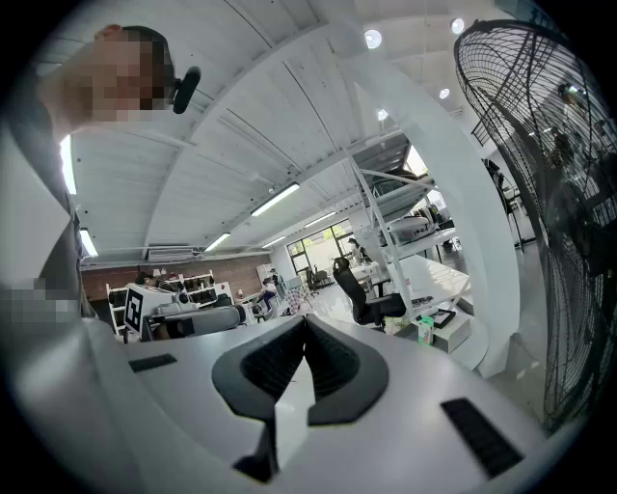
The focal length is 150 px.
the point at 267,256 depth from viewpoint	600.5 cm
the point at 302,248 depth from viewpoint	528.7 cm
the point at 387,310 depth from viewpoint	127.7 cm
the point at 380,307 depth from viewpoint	128.6 cm
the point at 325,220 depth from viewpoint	518.2 cm
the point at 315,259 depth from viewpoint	518.3 cm
